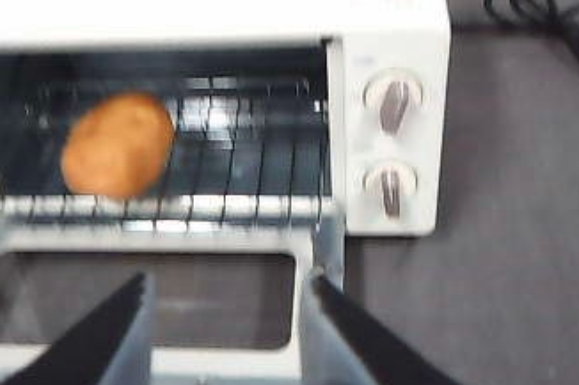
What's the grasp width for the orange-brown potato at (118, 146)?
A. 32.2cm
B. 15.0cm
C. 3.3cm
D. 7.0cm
D.
